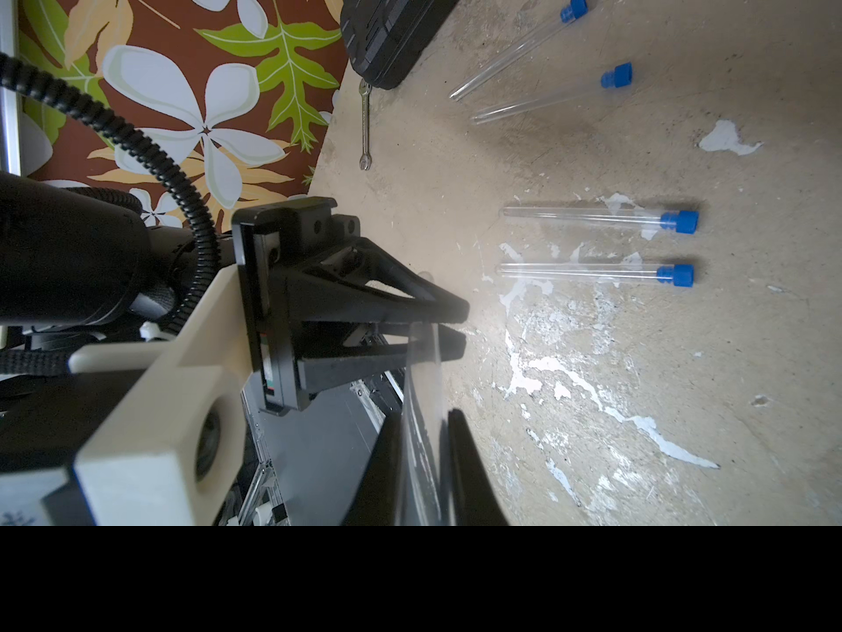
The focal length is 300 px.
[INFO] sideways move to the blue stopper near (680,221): Right 7.5 inches.
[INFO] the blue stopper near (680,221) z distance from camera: 8.5 inches.
